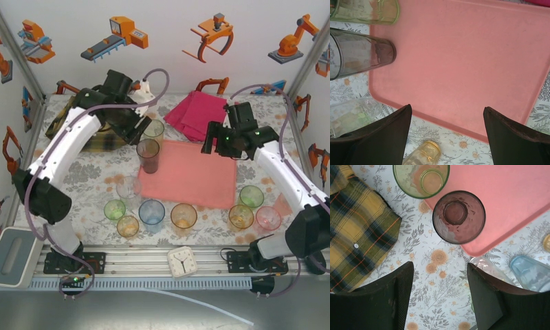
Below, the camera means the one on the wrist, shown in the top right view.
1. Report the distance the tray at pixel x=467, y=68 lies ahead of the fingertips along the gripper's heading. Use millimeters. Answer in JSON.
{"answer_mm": 146}
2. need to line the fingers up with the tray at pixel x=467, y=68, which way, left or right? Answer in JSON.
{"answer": "right"}
